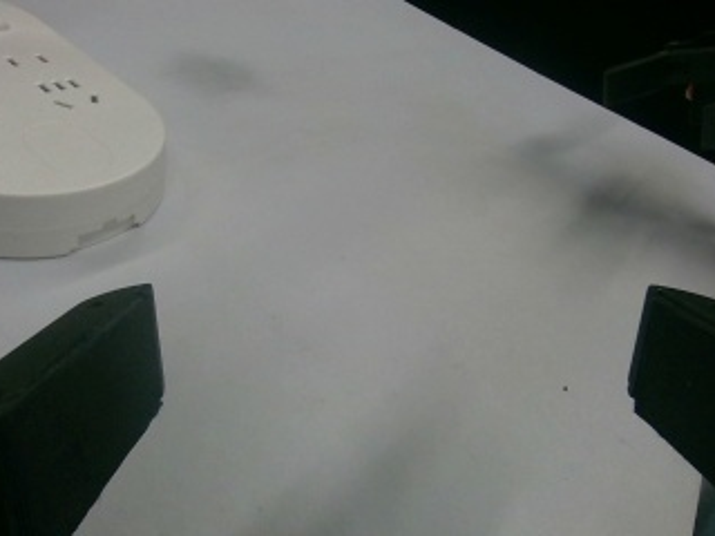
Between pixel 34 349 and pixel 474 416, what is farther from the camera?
pixel 474 416

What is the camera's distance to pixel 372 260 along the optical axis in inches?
9.14

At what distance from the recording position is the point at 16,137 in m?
0.17

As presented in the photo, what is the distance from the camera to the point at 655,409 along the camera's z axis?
8.1 cm

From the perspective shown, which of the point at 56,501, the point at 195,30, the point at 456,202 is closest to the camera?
the point at 56,501

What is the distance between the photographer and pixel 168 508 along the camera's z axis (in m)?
0.13

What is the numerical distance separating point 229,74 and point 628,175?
0.34 m

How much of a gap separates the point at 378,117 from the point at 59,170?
23.0 centimetres

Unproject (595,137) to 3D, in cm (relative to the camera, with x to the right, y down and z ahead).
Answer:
(22.6, -12.5, 46.2)

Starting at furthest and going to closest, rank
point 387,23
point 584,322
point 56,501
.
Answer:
point 387,23 > point 584,322 > point 56,501

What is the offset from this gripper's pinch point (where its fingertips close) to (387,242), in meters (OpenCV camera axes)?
(0.007, -0.019, 0.133)

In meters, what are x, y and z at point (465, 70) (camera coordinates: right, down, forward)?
(0.109, -0.199, 0.487)

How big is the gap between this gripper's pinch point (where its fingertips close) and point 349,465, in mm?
72

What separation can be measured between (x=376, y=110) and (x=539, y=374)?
22.7 cm

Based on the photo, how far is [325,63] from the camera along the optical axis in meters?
0.39

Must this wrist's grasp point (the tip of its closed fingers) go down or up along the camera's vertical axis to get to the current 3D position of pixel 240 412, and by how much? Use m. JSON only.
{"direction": "down", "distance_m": 0.040}

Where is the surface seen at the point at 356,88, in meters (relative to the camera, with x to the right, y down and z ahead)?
(-0.001, -0.140, 0.376)

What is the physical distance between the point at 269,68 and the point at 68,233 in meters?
0.23

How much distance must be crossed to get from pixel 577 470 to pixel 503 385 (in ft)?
0.13

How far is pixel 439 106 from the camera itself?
0.40 m

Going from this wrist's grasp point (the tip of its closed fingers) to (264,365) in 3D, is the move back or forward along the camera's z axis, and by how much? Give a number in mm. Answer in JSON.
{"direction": "forward", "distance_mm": 59}

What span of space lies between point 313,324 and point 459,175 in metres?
0.18

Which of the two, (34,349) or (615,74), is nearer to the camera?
(34,349)

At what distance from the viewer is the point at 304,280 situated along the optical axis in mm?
208

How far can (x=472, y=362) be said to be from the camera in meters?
0.20

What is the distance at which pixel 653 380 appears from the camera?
8.1 centimetres
